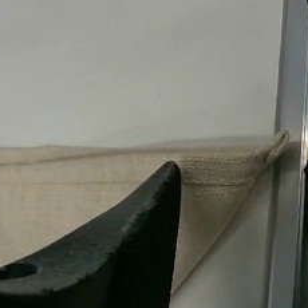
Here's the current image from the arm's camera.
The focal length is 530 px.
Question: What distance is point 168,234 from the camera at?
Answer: 5.0 inches

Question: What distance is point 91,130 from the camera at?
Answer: 9.0 inches

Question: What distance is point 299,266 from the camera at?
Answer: 5.7 inches

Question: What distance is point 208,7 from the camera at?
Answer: 7.4 inches

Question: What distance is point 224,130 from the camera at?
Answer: 6.8 inches

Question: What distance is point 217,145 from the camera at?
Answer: 6.9 inches

